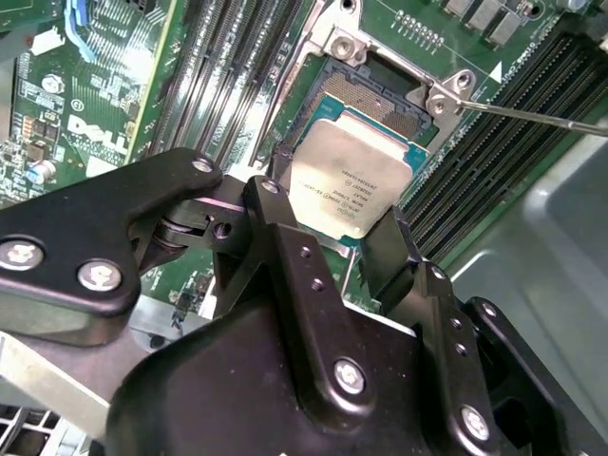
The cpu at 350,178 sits 5.7 in from the camera.
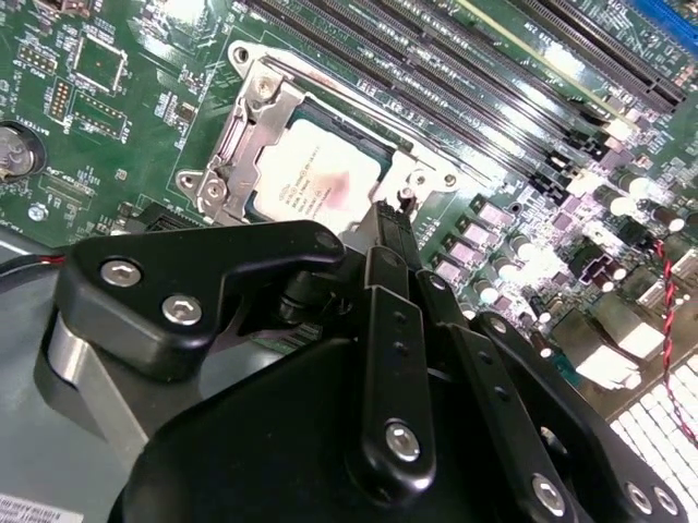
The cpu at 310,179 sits 6.7 in from the camera.
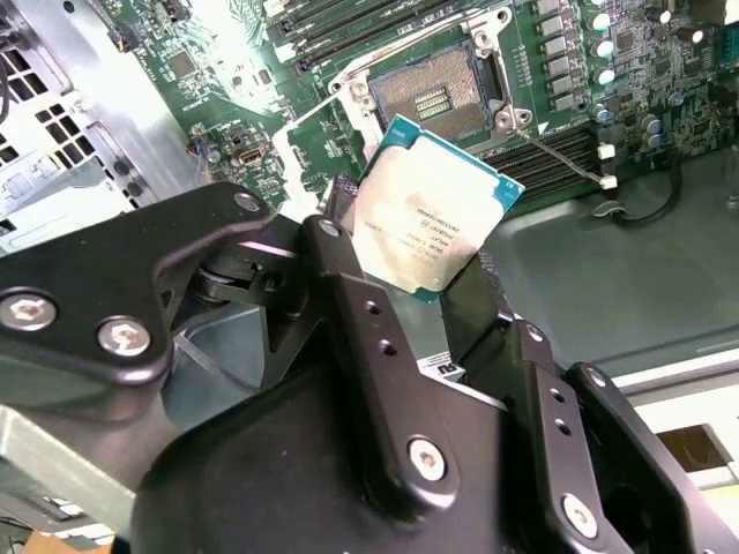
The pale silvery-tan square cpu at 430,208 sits 5.6 in from the camera.
